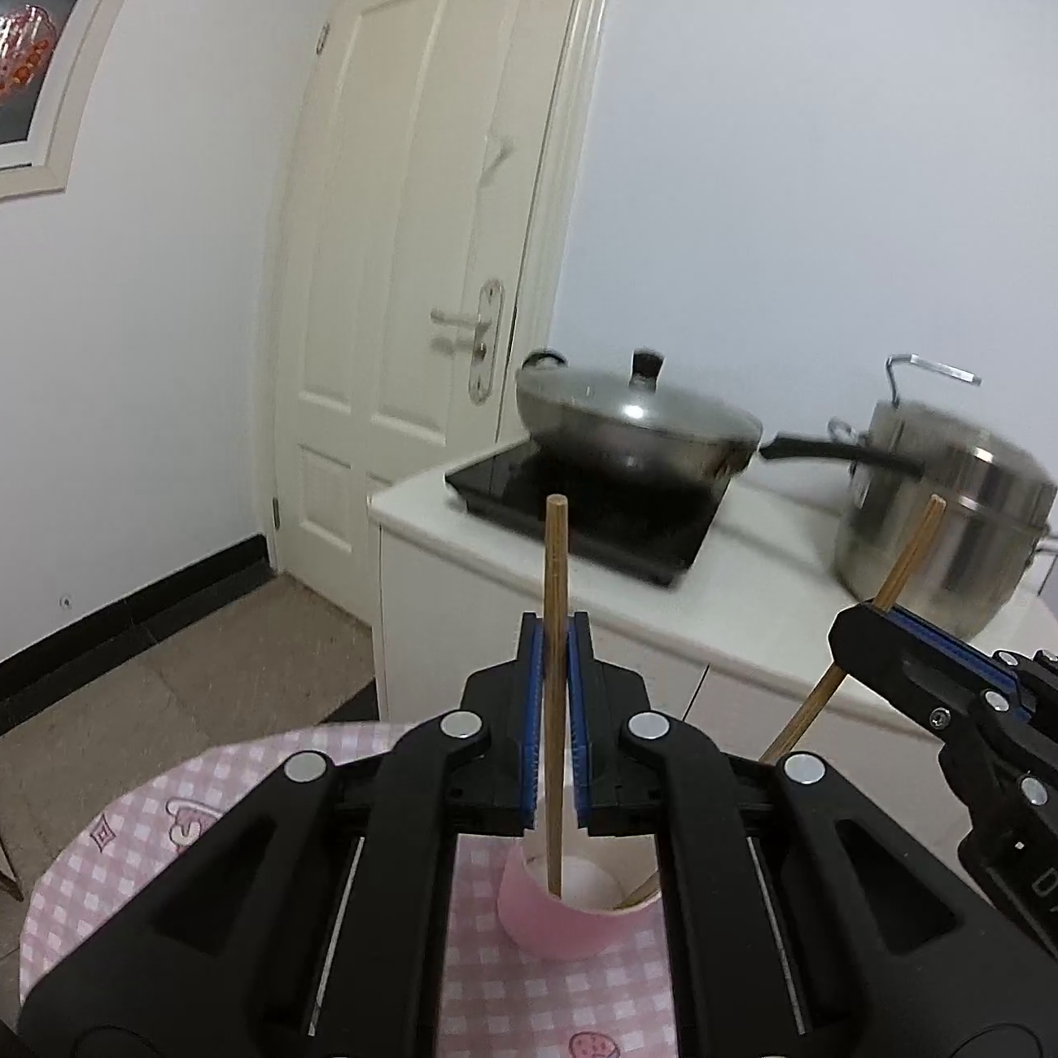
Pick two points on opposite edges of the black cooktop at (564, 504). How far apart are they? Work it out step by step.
Real size ≈ 28.4 cm
Edges: (447, 475), (702, 540)
Size in the image = √((702 - 447)² + (540 - 475)²) = 263 px
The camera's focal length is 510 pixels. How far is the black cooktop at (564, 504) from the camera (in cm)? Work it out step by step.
Distance = focal length × real size / size in the image = 510 × 28.4 / 263 = 55.1 cm
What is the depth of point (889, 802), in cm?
36.6
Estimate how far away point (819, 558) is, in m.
0.613
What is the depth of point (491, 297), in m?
0.938
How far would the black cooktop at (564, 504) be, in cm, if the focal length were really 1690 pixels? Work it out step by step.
Distance = focal length × real size / size in the image = 1690 × 28.4 / 263 = 182.5 cm
